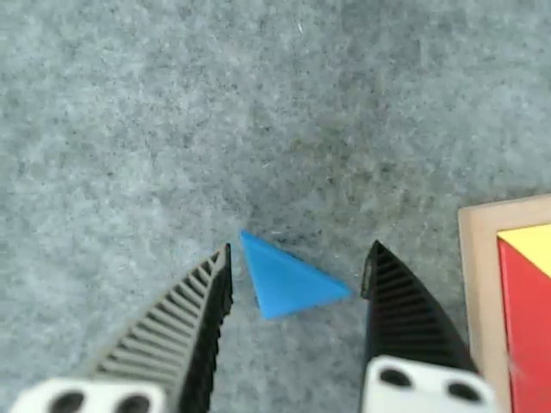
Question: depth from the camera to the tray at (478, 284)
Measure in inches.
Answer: 5.7 in

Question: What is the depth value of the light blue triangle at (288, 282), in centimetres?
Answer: 13.6 cm

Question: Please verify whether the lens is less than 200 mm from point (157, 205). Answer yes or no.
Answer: Yes

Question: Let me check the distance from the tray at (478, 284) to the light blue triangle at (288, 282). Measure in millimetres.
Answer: 71 mm

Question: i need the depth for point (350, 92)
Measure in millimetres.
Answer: 145 mm

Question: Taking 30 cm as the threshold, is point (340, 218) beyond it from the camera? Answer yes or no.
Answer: No

